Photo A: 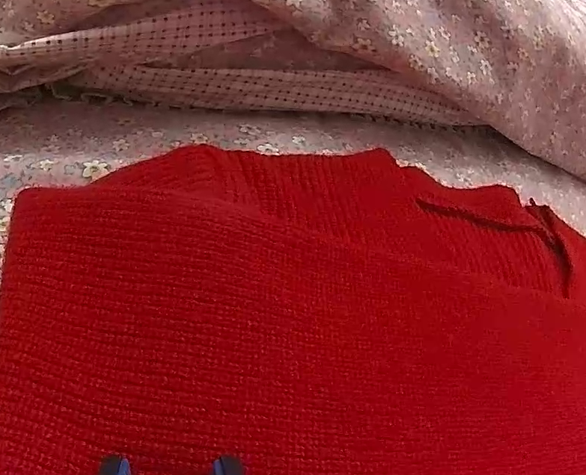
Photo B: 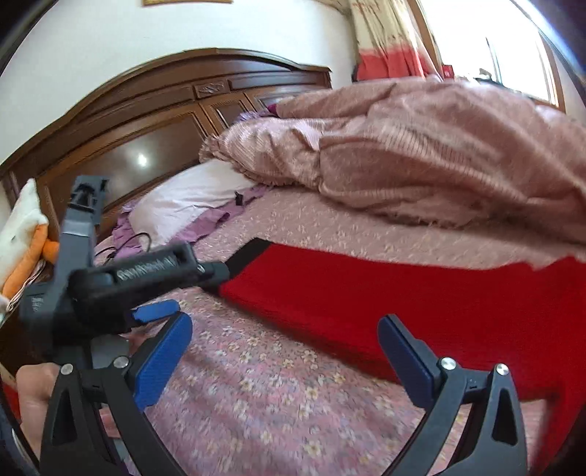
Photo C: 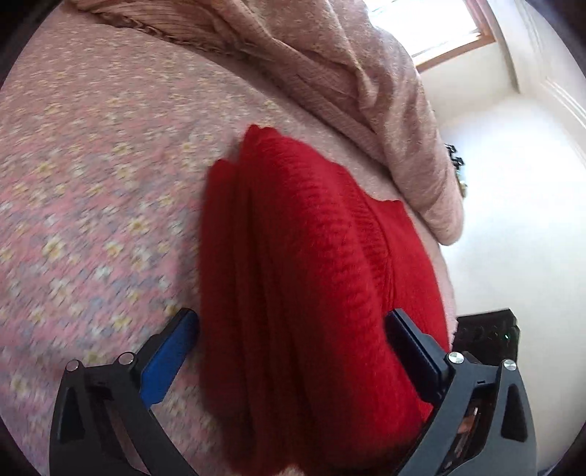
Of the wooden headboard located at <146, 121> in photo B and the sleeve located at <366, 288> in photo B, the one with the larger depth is the wooden headboard.
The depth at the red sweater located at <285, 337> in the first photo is 5.8 inches.
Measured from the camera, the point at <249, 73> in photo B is 37.5 inches away.
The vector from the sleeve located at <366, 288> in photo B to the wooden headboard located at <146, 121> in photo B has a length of 37.4 inches.
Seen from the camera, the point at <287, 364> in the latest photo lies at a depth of 3.3 inches.
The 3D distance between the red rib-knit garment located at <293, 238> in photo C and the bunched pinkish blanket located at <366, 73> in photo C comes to 10.6 inches.
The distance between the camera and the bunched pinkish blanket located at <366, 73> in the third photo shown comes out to 8.4 inches.
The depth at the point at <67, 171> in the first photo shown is 7.7 inches.
